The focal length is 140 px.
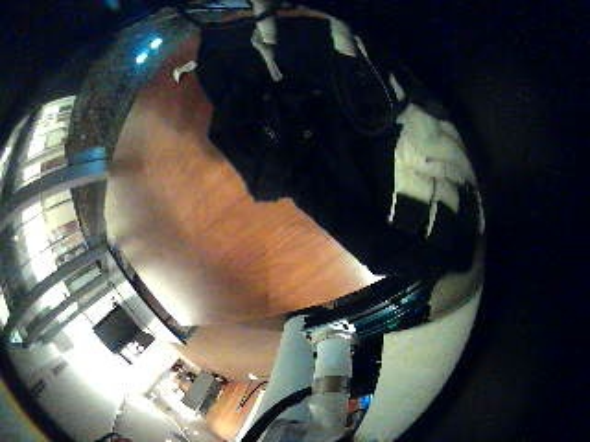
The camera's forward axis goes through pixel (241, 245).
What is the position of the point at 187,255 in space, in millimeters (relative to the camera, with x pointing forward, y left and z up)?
(293, 116, -22)

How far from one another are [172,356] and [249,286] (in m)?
8.092

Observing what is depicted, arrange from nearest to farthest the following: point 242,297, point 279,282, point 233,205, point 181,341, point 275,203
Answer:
point 275,203 → point 233,205 → point 279,282 → point 242,297 → point 181,341

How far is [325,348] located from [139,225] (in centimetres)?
59.8

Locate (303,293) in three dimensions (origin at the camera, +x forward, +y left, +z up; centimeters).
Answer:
(21.7, -10.9, -8.4)

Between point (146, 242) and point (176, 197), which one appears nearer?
point (176, 197)

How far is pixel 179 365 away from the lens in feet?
16.652

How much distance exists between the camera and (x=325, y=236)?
167 mm

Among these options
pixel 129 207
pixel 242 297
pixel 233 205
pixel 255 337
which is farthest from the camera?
pixel 255 337

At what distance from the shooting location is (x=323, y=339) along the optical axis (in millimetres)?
285

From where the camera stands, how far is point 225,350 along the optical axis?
2.346 meters

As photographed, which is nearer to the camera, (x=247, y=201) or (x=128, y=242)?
(x=247, y=201)

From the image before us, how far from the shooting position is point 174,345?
13.648ft

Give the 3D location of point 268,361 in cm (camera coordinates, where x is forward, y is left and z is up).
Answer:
(195.3, -50.3, -207.9)

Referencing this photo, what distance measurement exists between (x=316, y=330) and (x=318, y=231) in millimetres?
292

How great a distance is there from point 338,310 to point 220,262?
32.5 centimetres

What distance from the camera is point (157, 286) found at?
1.442 ft

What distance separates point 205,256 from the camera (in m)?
0.271

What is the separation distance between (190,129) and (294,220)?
0.215m

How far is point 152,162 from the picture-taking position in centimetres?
22.9

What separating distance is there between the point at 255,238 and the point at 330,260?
11.8 centimetres

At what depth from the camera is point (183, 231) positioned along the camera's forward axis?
0.877ft
